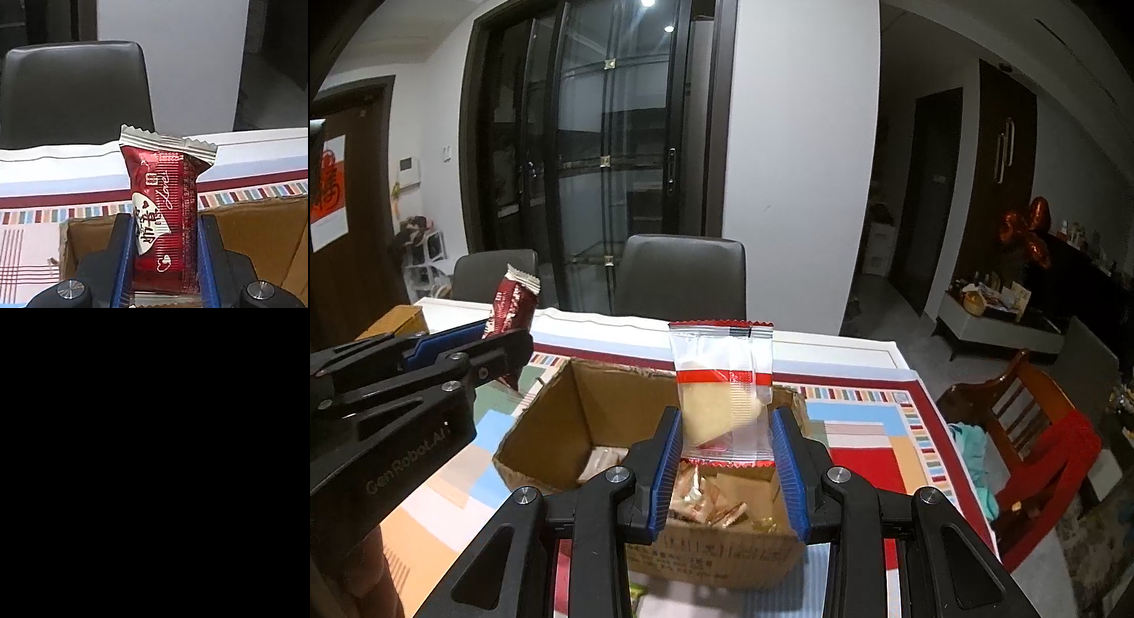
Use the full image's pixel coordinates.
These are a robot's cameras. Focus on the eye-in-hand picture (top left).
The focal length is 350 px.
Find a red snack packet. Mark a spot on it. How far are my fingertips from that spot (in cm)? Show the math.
Where the fingertips would meet: pixel (164, 227), depth ~ 13.1 cm
Red snack packet: pixel (167, 210), depth ~ 11.3 cm
Ahead = object depth - fingertip depth = 11.3 - 13.1 = -1.8 cm
Right of the fingertips ~ 0.1 cm
Down from the fingertips ~ -1.0 cm
Distance = sqrt(ahead**2 + right**2 + down**2) = sqrt((-1.8)**2 + 0.1**2 + (-1.0)**2) = 2.1 cm
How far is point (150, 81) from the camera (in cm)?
139.2
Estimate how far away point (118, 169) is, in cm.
58.0
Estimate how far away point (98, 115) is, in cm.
85.6
